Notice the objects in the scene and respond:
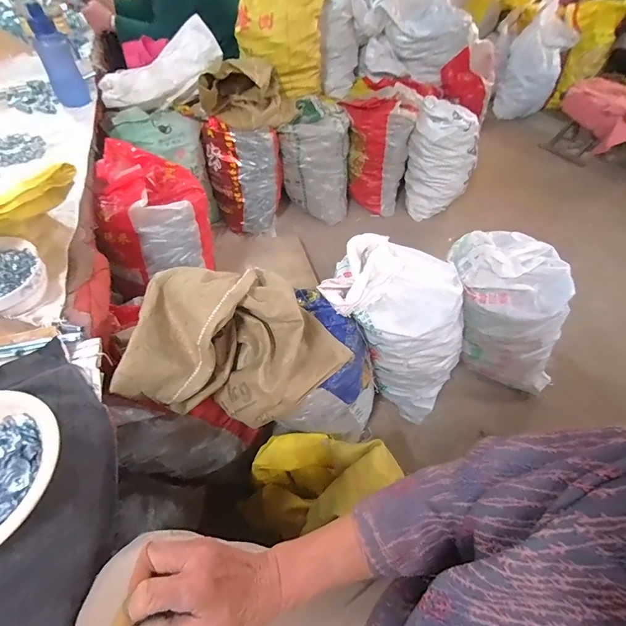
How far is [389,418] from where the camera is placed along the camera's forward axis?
1003 millimetres

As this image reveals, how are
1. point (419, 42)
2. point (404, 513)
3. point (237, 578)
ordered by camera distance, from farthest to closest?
point (419, 42), point (404, 513), point (237, 578)

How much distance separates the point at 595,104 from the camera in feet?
6.543

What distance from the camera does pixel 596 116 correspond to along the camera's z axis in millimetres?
1996

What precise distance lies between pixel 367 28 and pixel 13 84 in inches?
51.53

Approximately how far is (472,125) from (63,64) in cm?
138.6

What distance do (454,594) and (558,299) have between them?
76.5cm

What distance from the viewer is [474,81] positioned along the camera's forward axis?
1583 millimetres

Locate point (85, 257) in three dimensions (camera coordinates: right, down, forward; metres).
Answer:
(-0.405, -0.098, 0.622)

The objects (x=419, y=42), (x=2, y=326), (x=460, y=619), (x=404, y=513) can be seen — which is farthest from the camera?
(x=419, y=42)

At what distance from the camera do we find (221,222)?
4.788 feet

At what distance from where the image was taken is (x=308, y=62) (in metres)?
1.294

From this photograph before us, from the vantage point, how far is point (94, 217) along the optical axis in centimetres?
77.6

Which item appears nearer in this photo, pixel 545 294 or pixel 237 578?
pixel 237 578

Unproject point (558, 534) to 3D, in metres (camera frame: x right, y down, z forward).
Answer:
(0.117, 0.105, 0.166)

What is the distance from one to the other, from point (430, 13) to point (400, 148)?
0.557 metres

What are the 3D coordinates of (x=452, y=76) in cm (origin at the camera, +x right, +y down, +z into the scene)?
(60.2, -101.9, 150.5)

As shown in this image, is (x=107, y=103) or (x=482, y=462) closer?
(x=482, y=462)

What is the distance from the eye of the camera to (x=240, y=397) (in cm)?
59.0

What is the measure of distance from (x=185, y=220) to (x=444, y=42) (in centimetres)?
135.3

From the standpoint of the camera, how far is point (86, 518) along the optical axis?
377mm

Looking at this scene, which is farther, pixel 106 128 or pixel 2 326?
pixel 106 128

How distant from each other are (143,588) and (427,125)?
5.119 ft
